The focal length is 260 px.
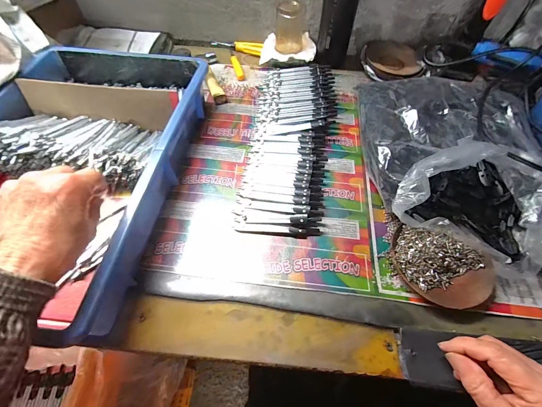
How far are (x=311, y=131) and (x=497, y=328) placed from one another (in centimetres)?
35.0

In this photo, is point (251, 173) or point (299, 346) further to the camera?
point (251, 173)

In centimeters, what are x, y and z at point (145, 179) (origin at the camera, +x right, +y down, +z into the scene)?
(-14.5, -2.8, 30.4)

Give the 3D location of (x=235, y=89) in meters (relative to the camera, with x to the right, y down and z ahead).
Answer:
(-0.071, -0.229, 0.530)

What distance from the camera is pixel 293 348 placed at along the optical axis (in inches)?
10.96

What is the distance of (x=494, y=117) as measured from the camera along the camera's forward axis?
0.40m

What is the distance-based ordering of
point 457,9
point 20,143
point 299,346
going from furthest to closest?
point 457,9 → point 20,143 → point 299,346

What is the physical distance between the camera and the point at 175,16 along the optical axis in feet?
1.89

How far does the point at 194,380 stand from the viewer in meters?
0.79

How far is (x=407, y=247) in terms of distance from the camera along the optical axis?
12.88 inches

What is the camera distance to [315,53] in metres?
0.56

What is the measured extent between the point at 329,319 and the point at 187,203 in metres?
0.24

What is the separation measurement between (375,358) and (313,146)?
293 millimetres

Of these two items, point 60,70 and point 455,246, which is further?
point 60,70

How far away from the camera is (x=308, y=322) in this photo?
0.29 m

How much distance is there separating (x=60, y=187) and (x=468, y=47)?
70.6 cm

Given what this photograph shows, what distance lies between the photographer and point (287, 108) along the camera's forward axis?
46.8 centimetres

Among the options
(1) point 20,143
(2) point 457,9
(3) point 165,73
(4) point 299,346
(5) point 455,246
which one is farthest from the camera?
(2) point 457,9

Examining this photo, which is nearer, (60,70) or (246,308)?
(246,308)

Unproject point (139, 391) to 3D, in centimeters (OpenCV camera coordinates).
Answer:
(-25.4, 36.2, 50.7)

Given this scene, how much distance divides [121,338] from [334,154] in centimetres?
38.0

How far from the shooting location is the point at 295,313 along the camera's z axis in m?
0.30

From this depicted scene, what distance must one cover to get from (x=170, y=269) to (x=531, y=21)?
78.4cm
